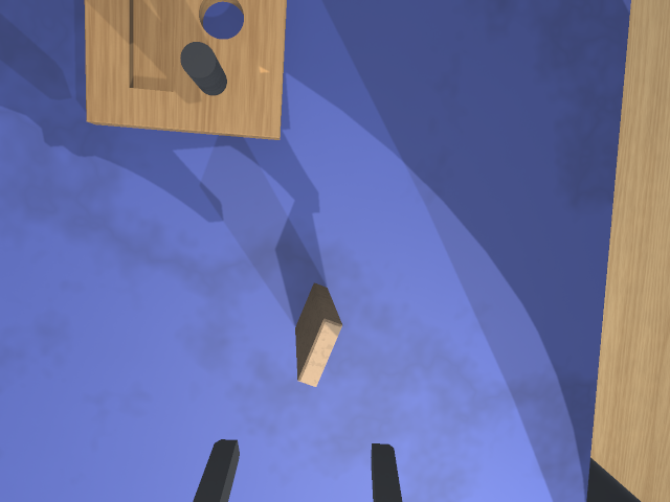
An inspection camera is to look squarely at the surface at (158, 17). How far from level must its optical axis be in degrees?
90°.
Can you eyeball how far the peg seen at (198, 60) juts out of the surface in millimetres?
27 millimeters.
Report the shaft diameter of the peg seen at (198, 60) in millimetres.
13 millimeters.
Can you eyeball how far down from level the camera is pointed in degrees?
80°.
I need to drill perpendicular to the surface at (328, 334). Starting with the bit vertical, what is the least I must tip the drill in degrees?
0°.
